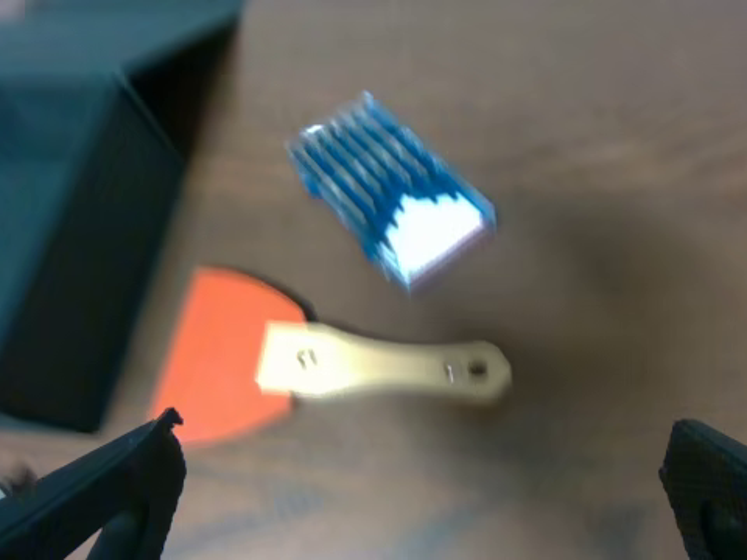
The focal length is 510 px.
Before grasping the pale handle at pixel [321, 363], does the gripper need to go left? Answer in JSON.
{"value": true}
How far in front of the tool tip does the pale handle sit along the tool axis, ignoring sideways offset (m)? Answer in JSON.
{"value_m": 0.148}
